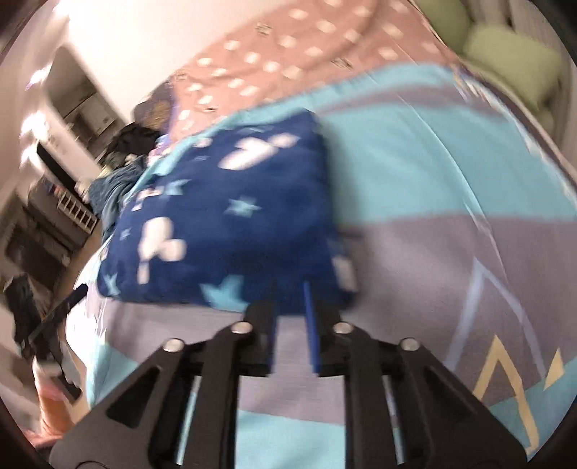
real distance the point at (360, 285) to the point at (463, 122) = 0.334 metres
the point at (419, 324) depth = 0.128 metres
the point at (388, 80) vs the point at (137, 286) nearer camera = the point at (137, 286)
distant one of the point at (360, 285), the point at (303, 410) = the point at (360, 285)
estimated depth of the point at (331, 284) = 0.161 metres
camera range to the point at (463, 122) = 0.253 metres
